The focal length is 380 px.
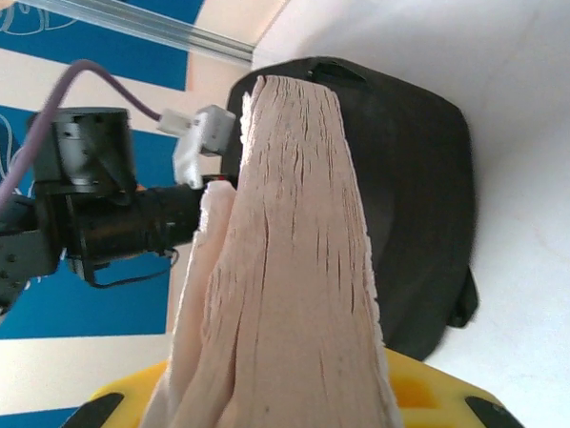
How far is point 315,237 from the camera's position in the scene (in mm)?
72

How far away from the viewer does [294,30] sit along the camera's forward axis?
0.656 metres

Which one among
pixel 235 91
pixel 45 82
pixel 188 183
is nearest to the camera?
pixel 188 183

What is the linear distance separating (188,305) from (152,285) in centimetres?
74.1

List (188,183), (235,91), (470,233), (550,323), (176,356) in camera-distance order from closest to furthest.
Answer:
1. (176,356)
2. (550,323)
3. (470,233)
4. (188,183)
5. (235,91)

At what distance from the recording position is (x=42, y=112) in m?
0.263

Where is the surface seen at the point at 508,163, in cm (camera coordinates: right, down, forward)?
(16.5, -3.7, 27.5)

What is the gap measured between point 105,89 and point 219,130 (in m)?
0.544

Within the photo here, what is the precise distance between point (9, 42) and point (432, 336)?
2.803ft

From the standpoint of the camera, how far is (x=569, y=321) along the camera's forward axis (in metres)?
0.226

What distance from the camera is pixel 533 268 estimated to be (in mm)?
250

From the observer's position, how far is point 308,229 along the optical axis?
0.073m

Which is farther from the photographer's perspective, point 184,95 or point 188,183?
point 184,95

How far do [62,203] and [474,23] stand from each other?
14.43 inches

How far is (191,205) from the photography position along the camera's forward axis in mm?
334

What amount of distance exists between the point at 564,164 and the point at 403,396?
0.247 m

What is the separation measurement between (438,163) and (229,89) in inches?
27.71

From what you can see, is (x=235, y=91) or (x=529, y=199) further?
(x=235, y=91)

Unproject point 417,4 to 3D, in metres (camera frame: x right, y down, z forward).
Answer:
(0.136, -0.214, 0.380)

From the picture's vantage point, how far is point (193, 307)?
0.213 ft

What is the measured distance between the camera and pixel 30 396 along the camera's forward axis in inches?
25.15

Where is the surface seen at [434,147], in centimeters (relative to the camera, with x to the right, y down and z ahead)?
(10.9, -4.9, 27.4)

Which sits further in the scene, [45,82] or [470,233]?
[45,82]
